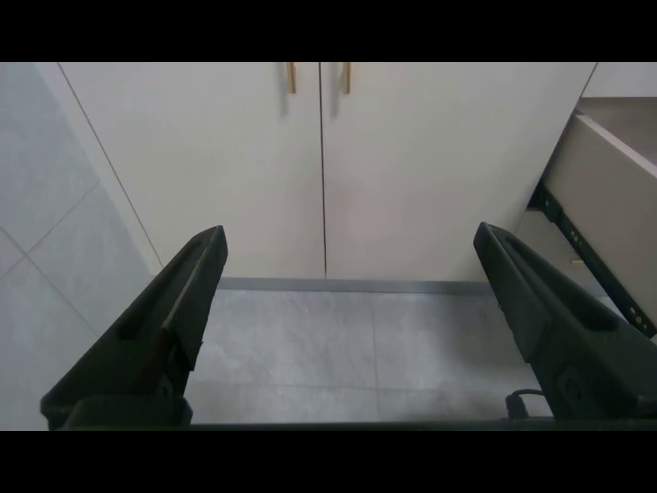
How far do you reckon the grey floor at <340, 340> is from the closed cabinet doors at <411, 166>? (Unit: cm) 47.2
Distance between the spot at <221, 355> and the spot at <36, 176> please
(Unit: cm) 52.9
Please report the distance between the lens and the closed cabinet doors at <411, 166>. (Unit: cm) 62.4
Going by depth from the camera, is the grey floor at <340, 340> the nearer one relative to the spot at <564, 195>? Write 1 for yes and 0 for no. 0
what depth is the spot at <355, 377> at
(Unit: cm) 78.6
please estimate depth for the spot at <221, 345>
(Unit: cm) 85.1
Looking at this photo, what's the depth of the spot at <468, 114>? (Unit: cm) 55.4
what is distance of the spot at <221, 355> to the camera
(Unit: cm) 83.0
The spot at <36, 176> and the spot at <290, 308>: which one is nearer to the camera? spot at <36, 176>
